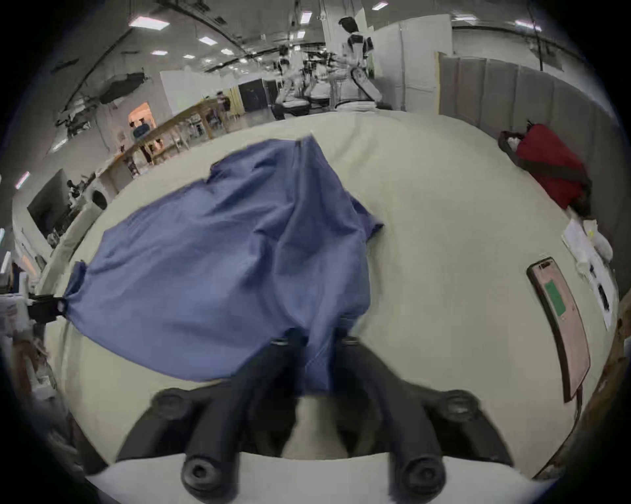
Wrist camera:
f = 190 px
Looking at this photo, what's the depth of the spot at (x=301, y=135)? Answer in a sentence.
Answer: I'd estimate 44.1 centimeters.
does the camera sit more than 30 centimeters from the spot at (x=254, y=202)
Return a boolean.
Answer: False
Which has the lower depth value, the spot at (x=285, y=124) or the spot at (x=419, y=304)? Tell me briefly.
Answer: Looks like the spot at (x=419, y=304).
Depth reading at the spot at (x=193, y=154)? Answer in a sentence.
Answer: Its depth is about 62.4 centimeters.
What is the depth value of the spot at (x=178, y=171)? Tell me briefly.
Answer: Looks like 47.7 centimeters.
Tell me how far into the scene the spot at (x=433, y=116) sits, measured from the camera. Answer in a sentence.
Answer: The camera is 58.3 centimeters from the spot at (x=433, y=116).
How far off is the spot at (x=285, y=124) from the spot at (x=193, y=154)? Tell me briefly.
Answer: About 42.0 centimeters, straight-line.
